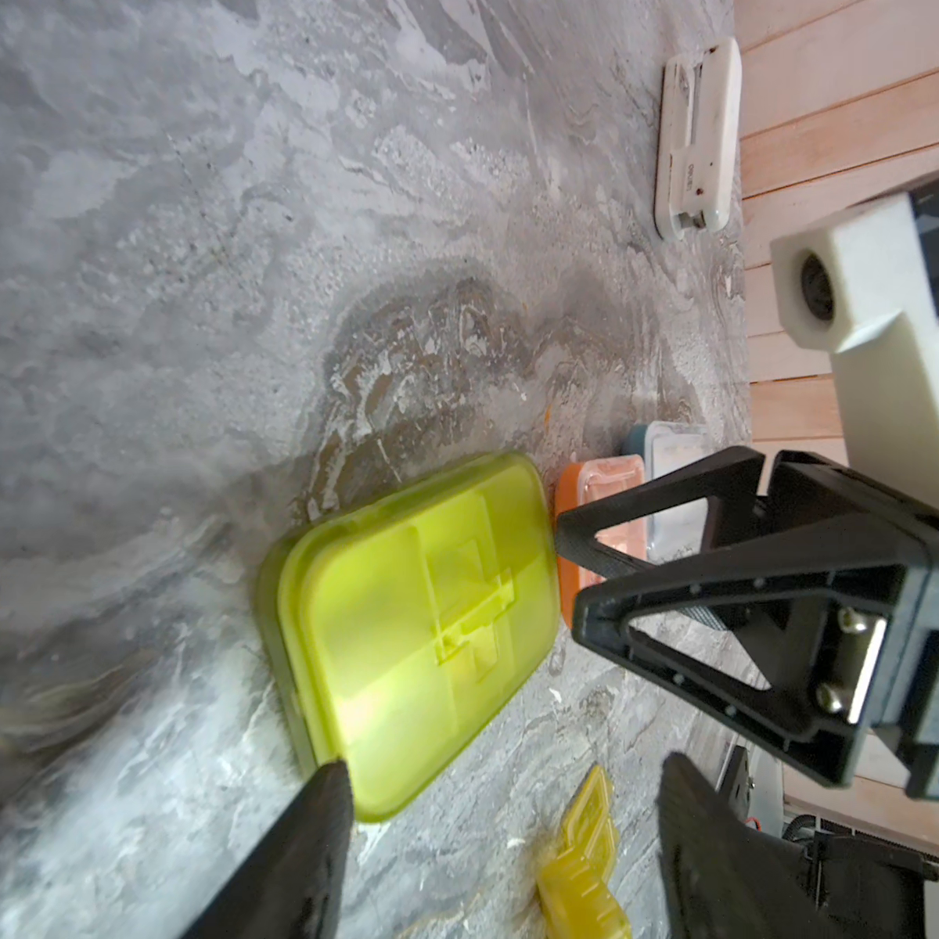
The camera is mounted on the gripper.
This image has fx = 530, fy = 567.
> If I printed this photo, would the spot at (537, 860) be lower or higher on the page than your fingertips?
In the photo, the spot at (537, 860) appears lower than the fingertips.
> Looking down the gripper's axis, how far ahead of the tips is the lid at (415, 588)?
0.043 meters from the fingertips.
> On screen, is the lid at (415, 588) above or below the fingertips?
The lid at (415, 588) appears above the fingertips in the 2D image.
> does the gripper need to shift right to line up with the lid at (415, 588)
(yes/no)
No
